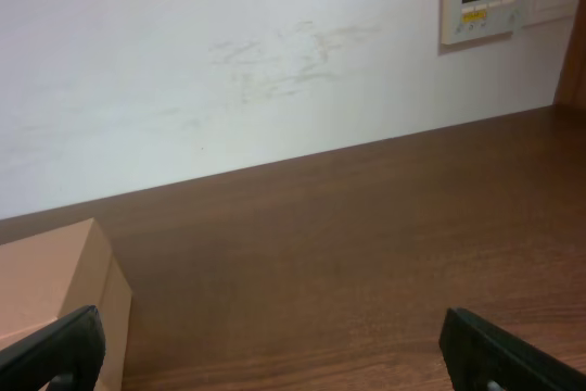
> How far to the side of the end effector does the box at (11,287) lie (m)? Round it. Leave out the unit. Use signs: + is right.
-0.20
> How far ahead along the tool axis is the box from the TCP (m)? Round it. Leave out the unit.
0.14
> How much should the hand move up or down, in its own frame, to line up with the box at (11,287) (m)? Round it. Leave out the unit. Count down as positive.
0.10
